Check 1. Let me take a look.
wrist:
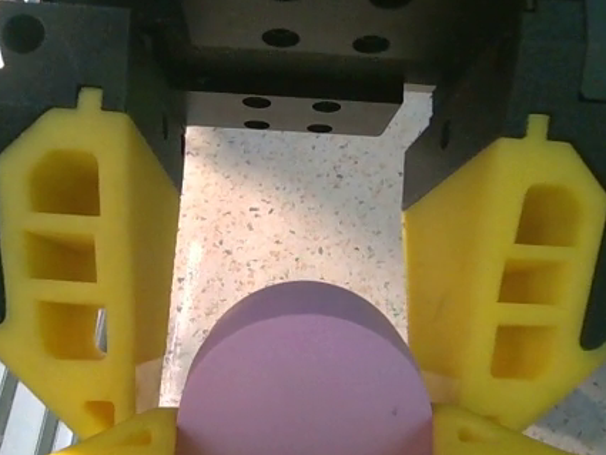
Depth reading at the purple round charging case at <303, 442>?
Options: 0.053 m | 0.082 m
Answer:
0.082 m
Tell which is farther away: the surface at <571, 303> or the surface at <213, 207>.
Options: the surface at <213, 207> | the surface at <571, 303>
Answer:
the surface at <213, 207>
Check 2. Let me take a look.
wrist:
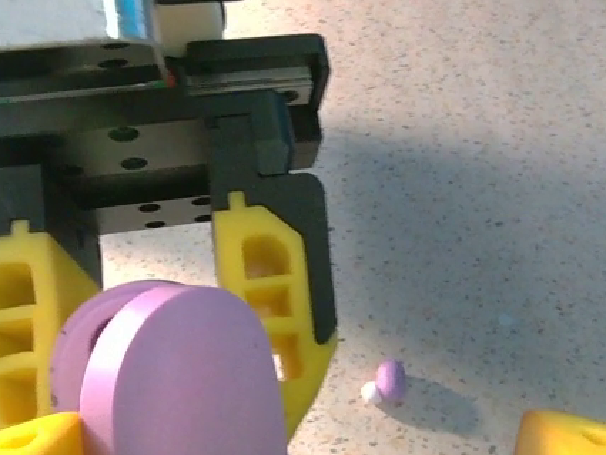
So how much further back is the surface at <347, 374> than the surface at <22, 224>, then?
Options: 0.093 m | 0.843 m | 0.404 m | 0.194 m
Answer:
0.194 m
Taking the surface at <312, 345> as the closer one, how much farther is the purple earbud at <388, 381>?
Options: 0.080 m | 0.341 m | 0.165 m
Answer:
0.165 m
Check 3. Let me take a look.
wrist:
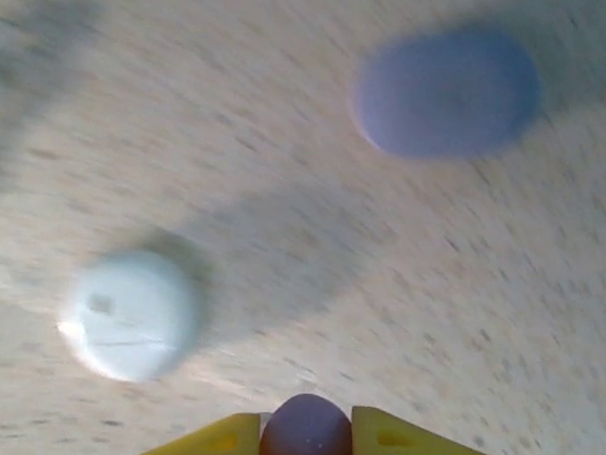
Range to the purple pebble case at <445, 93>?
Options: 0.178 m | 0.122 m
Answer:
0.178 m
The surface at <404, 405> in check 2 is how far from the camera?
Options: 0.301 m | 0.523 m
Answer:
0.301 m
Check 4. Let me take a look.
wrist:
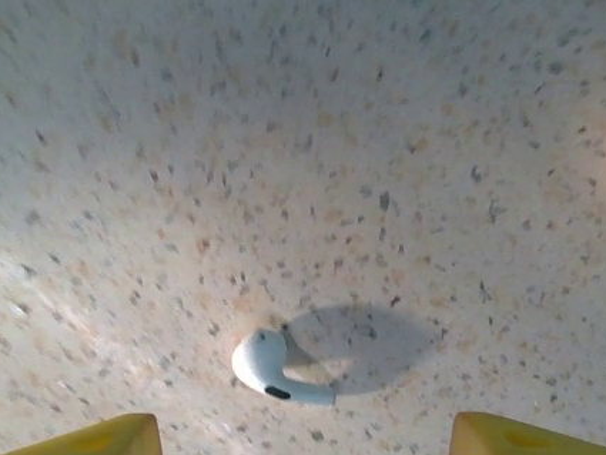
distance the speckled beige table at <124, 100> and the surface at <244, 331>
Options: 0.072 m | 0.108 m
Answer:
0.072 m
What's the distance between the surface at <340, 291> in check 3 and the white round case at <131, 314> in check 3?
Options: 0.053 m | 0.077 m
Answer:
0.077 m
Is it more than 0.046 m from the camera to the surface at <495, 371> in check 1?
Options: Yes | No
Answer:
Yes
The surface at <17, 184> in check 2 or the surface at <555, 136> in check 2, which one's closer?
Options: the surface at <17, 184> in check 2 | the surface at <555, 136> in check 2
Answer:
the surface at <17, 184> in check 2
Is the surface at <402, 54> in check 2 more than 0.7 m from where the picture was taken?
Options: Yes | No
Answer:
No
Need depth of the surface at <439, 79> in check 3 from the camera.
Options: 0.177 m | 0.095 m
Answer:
0.177 m
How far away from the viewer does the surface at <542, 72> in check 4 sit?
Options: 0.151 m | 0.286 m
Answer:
0.151 m
